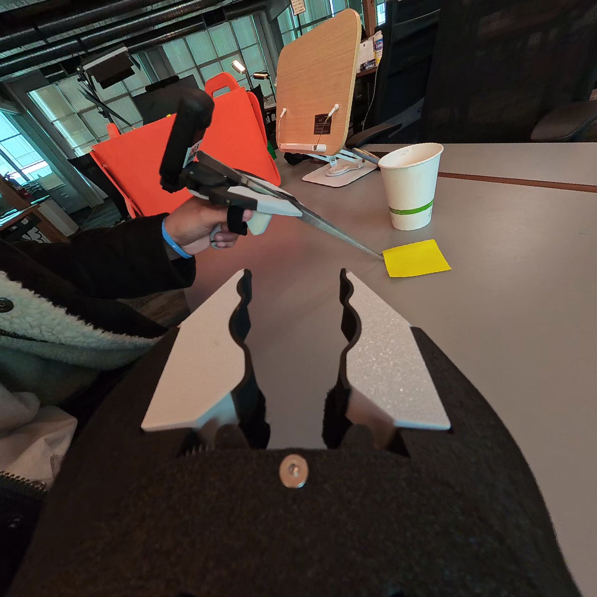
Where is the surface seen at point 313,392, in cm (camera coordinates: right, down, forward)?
(1.6, 9.9, 26.4)

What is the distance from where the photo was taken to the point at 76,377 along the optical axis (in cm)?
35.0

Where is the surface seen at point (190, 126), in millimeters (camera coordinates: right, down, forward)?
(-123, -195, 284)

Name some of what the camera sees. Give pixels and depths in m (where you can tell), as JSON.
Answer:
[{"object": "cup", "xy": [412, 187], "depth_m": 0.372}, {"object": "note", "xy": [415, 258], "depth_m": 0.369}, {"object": "tweezers", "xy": [339, 234], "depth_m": 0.375}, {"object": "wooden book stand", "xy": [318, 80], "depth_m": 0.569}, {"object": "orange bag", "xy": [155, 161]}]

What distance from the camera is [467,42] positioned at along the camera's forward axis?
0.786m

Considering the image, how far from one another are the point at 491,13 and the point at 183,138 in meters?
1.030

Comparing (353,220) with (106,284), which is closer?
(106,284)

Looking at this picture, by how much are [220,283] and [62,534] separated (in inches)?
18.39

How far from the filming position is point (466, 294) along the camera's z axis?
0.294 meters

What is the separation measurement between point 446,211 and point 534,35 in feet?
2.327

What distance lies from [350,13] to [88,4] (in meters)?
7.137

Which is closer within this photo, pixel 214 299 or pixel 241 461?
pixel 241 461

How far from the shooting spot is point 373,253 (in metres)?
0.401

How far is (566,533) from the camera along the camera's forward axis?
5.83 inches

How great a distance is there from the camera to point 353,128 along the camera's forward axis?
3238mm

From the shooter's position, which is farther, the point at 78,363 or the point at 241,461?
the point at 78,363

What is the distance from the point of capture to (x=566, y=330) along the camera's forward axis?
0.231 metres

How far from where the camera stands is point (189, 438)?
0.060m
